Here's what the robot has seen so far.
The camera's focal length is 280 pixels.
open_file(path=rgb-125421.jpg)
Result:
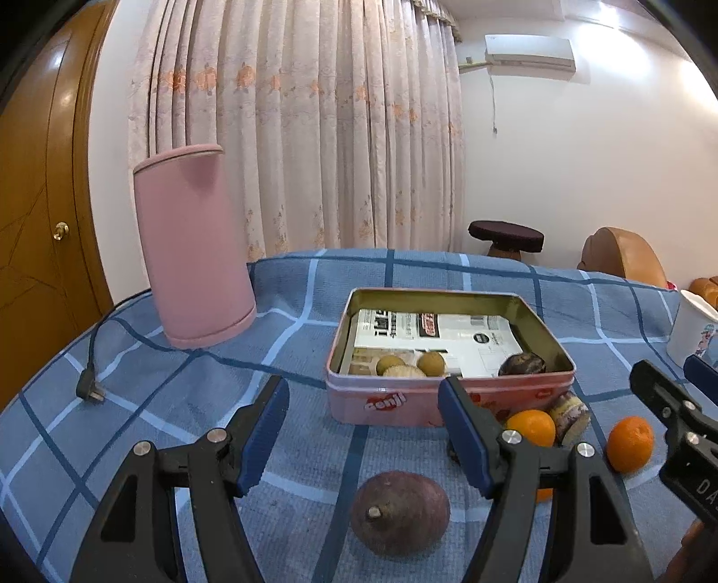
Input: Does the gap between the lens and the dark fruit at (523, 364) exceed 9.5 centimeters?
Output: yes
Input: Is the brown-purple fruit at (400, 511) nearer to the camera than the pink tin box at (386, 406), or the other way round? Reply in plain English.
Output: Should be the brown-purple fruit.
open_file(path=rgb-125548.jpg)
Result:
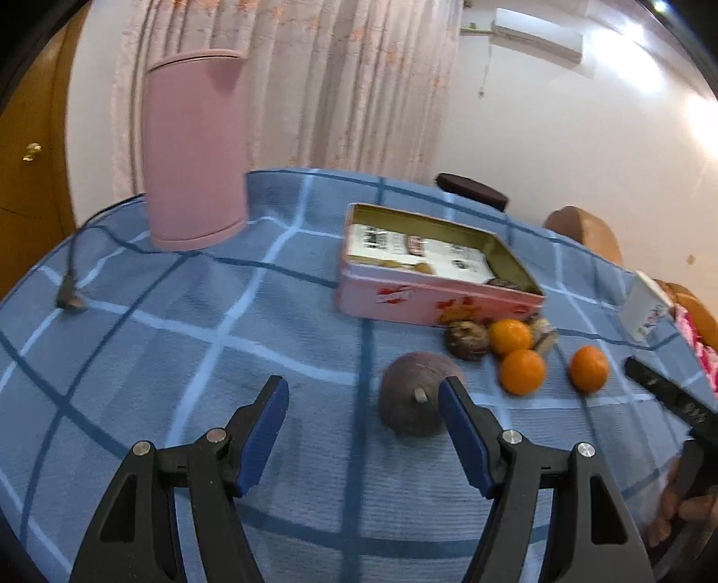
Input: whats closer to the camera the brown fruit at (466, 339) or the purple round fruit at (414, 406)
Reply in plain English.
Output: The nearer one is the purple round fruit.
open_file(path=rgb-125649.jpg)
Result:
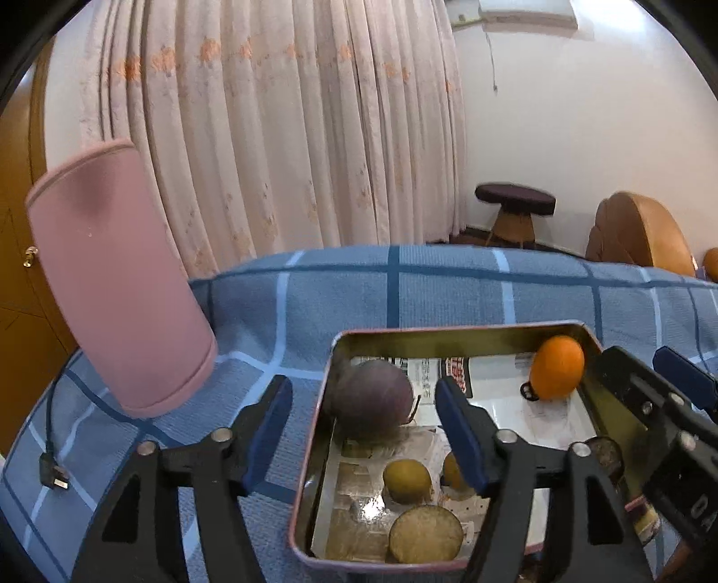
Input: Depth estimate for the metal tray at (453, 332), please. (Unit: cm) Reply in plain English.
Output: The metal tray at (453, 332) sits about 18.8 centimeters away.
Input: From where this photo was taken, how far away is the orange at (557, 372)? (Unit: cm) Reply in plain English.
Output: It's about 15.3 centimeters away.
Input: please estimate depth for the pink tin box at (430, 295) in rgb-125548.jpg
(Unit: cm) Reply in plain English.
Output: Roughly 21.6 centimeters.
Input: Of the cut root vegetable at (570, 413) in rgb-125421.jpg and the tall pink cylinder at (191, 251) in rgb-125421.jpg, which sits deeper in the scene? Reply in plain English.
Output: The more distant is the tall pink cylinder.
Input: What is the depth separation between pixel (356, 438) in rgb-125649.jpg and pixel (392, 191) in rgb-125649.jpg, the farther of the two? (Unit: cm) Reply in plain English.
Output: Depth difference is 125.5 centimeters.
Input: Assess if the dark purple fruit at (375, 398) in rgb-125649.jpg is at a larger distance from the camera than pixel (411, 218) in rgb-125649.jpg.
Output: no
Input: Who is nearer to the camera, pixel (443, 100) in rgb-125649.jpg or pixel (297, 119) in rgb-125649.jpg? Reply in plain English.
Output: Pixel (297, 119) in rgb-125649.jpg is closer.
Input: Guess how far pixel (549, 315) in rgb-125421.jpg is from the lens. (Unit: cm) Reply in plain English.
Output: 31.0 centimeters, roughly.
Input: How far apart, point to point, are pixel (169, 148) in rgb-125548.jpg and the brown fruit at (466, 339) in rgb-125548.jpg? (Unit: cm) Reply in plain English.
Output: Just about 33.2 centimeters.
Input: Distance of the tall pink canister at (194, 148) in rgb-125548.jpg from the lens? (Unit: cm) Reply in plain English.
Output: It's 20.7 centimeters away.
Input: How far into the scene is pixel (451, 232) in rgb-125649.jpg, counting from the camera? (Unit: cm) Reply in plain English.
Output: 222.5 centimeters or so.
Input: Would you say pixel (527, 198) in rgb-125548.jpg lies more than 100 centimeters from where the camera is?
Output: yes
